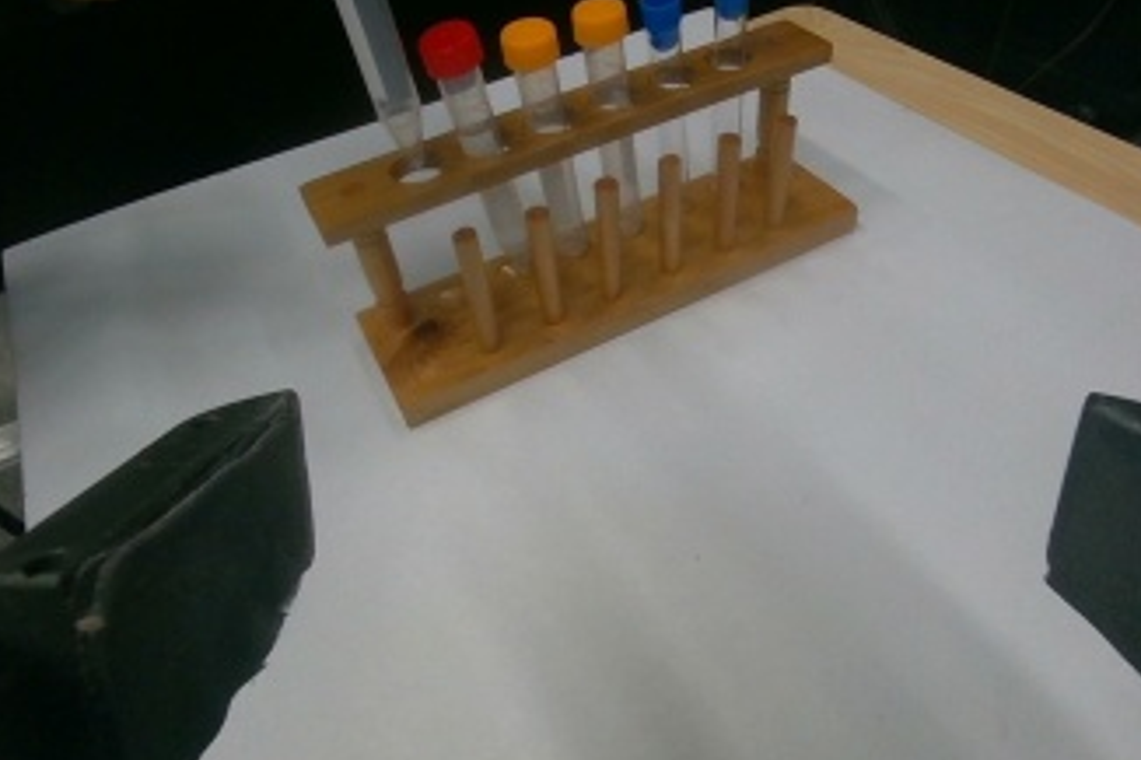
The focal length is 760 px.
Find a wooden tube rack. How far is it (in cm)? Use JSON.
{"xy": [463, 334], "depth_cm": 33.5}
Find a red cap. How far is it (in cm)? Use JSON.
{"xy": [449, 47], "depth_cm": 26.5}
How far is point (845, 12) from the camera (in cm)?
145.8
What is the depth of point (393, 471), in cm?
30.5
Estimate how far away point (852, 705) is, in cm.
23.0
